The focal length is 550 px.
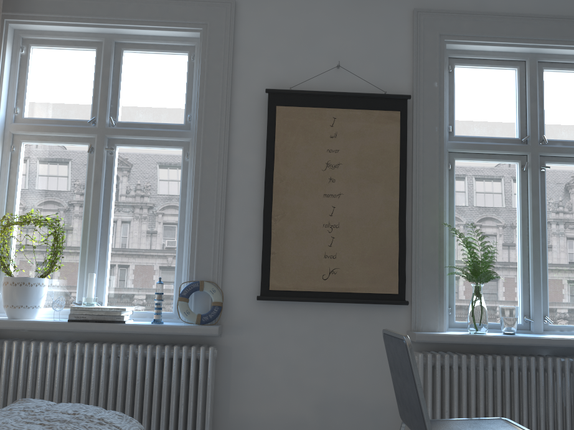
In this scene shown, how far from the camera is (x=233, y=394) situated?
281 cm

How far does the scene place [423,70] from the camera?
306 centimetres

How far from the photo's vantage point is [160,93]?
3162 millimetres

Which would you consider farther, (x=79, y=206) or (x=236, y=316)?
(x=79, y=206)

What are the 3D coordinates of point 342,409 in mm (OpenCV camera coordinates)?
(287, 999, 2810)

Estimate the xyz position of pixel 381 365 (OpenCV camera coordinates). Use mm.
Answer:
(494, 784, 2847)

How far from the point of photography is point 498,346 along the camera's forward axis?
2839 mm

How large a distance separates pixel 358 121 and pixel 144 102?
1214 millimetres

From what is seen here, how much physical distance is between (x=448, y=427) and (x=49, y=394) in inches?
73.5

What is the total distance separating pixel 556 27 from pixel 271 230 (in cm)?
197

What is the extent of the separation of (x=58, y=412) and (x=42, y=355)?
1420 millimetres

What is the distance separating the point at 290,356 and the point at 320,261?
516 mm

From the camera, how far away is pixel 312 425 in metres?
2.79

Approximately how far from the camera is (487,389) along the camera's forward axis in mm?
2710

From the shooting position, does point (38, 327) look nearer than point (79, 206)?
Yes

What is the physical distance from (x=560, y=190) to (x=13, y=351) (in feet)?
9.94

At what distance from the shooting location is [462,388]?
8.87 ft

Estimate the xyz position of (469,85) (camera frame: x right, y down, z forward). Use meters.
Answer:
(1.05, -0.75, 3.21)

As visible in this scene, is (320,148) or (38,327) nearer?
(38,327)

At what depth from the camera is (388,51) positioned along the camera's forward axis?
310cm

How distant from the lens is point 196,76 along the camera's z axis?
3128 millimetres
